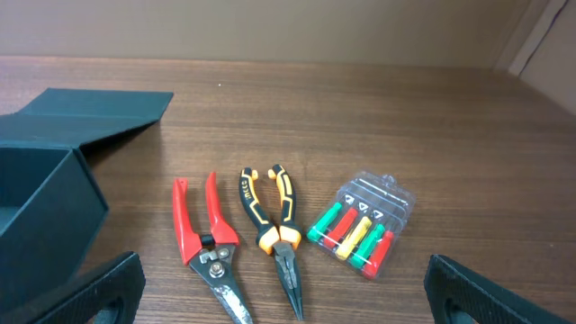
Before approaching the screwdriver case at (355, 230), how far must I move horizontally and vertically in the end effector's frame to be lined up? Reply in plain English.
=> The in-plane displacement from the gripper axis to the screwdriver case at (355, 230) amounts to 0.065 m to the right and 0.104 m down.
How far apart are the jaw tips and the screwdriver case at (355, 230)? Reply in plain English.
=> The separation between the fingertips and the screwdriver case at (355, 230) measures 0.197 m.
